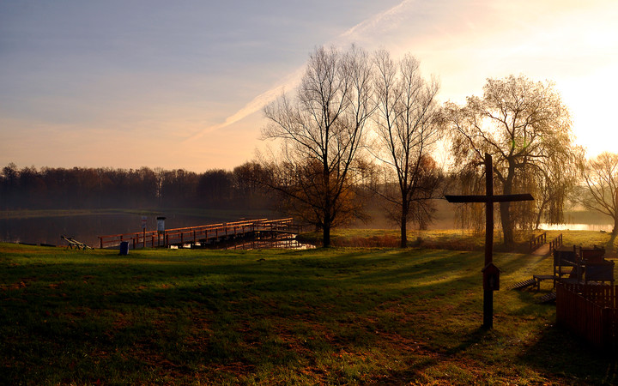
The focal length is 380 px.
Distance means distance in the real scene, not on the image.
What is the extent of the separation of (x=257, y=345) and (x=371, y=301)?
19.1 feet

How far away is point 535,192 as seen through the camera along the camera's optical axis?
28.0 metres

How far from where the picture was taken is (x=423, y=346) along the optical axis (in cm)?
950

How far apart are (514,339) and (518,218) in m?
21.1

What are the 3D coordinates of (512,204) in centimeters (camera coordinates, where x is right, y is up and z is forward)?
(1576, -90, 2914)

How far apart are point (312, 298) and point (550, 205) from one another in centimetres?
2344

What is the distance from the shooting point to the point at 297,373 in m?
7.38

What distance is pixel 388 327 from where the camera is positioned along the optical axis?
1079cm

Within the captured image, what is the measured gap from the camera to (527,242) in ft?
102

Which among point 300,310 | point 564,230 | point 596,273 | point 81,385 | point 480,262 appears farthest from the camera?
point 564,230

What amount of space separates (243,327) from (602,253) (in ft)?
49.4

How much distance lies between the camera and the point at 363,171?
29656mm

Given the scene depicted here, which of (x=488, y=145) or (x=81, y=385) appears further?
(x=488, y=145)

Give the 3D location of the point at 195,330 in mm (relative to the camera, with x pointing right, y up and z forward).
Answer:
(-2695, -3264, 8930)

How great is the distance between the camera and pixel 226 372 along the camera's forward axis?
23.5ft

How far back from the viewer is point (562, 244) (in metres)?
32.3

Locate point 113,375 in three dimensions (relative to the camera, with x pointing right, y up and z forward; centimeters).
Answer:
(-341, -319, 659)

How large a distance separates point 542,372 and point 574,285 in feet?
15.0

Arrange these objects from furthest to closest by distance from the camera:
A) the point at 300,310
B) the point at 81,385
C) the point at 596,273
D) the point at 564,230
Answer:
1. the point at 564,230
2. the point at 596,273
3. the point at 300,310
4. the point at 81,385

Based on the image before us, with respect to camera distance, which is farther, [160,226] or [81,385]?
[160,226]

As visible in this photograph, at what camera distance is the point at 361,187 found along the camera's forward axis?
35594 mm

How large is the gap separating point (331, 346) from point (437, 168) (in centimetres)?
2808

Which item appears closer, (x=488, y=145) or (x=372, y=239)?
(x=488, y=145)
